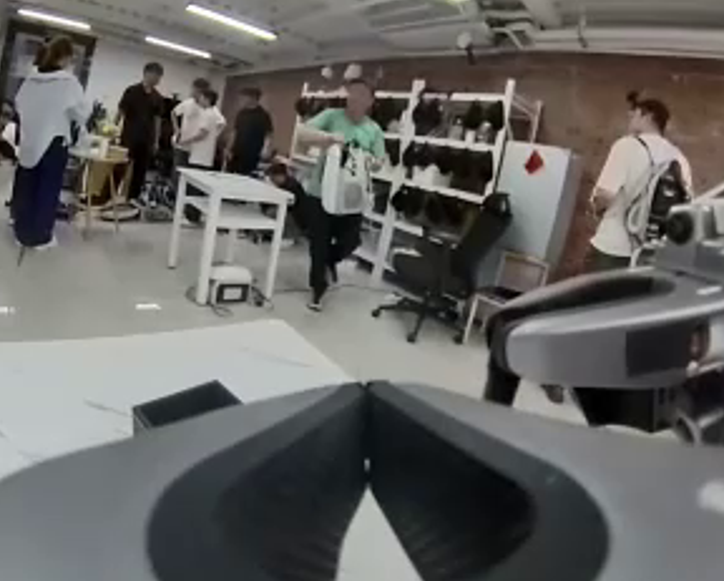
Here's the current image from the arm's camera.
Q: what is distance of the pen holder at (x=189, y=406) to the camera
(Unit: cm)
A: about 33.9 cm
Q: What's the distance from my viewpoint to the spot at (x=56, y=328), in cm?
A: about 169.0 cm
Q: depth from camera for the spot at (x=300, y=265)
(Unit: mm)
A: about 3613 mm
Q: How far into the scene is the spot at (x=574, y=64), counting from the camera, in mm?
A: about 2723 mm
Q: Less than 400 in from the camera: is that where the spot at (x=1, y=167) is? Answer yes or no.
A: yes
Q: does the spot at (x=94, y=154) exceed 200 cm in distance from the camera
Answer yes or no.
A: yes
